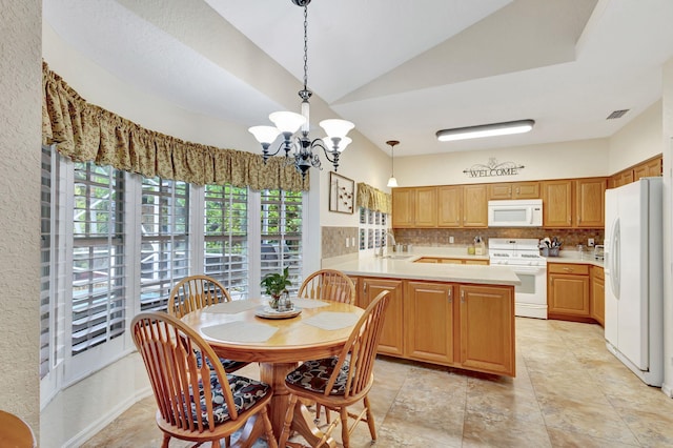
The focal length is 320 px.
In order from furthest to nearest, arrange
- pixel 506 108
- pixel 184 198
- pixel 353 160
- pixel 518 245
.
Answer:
pixel 518 245, pixel 353 160, pixel 506 108, pixel 184 198

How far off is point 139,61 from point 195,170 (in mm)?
889

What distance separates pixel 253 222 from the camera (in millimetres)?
3209

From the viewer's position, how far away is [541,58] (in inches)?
99.7

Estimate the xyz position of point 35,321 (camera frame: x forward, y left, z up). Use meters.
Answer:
(1.14, 1.07, -0.34)

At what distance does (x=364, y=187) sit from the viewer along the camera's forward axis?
14.5 feet

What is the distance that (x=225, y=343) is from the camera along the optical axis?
1.49 m

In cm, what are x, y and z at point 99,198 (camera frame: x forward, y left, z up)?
(208, 153, 17)

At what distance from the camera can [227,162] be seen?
293 cm

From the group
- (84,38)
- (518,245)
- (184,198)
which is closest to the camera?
(84,38)

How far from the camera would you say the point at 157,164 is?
2406mm

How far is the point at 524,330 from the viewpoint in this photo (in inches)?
161

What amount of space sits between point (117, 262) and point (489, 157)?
207 inches

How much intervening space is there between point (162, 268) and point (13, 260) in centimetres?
152

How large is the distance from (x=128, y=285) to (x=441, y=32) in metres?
3.17

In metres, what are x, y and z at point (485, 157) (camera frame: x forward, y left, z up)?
(5.34, -2.47, 1.11)

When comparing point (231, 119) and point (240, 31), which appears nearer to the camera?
point (240, 31)

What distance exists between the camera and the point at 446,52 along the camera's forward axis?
284cm

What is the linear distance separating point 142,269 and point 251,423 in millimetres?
1384

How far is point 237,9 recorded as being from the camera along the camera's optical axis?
6.91ft

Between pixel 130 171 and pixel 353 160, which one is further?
pixel 353 160

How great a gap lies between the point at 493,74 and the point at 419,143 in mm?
2237

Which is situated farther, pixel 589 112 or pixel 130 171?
pixel 589 112
